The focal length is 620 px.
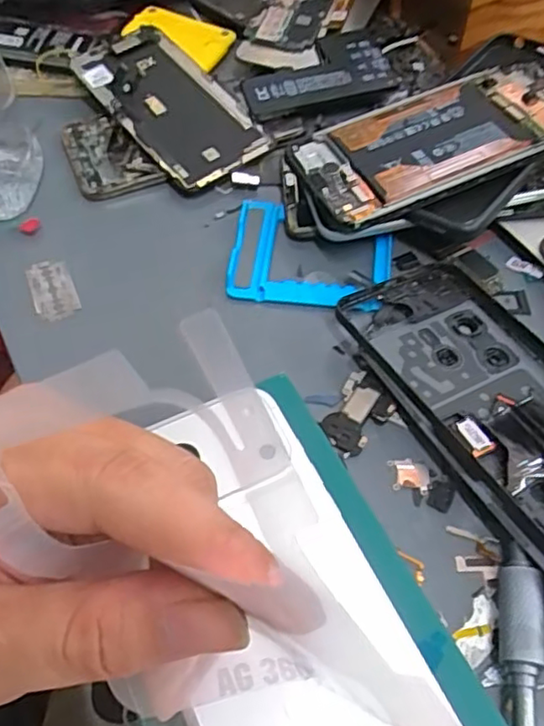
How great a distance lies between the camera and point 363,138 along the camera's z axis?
34.1 cm

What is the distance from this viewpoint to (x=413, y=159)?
328 mm

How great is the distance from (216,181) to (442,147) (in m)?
0.127

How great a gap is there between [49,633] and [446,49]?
1.433 feet

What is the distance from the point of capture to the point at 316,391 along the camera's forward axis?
0.291 m

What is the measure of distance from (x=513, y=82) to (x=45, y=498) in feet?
1.115

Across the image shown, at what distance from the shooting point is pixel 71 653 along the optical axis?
0.443ft

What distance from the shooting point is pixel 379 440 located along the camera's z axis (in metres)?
0.275

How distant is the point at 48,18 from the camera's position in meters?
0.448

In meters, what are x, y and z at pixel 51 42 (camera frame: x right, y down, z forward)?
(-0.149, -0.217, 0.441)

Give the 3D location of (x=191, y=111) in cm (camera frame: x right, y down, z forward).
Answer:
(-4.8, -15.1, 38.6)

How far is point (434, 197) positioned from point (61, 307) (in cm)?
19.8

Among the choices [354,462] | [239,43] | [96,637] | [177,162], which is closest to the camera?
[96,637]

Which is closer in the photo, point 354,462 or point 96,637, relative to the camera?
point 96,637

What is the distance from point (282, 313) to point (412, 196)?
8.6 centimetres

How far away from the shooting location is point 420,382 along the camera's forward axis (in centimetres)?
28.2

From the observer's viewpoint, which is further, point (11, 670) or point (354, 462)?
point (354, 462)

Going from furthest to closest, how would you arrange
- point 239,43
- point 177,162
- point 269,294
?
point 239,43 > point 177,162 > point 269,294

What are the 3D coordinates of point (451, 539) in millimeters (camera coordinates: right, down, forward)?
(73, 72, 249)

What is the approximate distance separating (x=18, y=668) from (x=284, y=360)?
0.624 ft

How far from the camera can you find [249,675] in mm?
152

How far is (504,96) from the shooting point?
348mm
